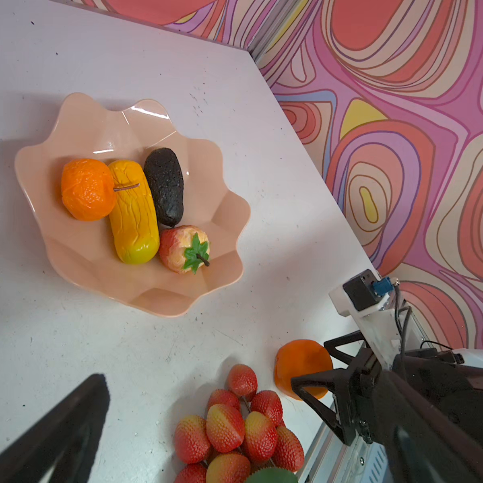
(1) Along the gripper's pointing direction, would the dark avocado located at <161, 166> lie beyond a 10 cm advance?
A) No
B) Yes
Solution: B
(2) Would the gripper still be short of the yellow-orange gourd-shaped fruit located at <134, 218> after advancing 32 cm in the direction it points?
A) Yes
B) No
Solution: B
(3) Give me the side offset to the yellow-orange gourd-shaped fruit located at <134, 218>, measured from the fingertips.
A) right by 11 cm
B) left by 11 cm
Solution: B
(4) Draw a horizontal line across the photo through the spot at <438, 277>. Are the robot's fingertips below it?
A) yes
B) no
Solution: A
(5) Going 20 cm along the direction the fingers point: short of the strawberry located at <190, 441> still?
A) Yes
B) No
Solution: B
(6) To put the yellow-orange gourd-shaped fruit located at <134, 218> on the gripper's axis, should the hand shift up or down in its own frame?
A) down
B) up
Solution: A
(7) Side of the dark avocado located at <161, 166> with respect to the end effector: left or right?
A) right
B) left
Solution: B
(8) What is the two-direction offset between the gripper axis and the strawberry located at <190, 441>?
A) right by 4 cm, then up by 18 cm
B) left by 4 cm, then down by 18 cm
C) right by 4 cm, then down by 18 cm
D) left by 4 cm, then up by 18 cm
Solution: B
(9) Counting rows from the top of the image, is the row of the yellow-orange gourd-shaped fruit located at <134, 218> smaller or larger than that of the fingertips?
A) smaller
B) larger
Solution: A
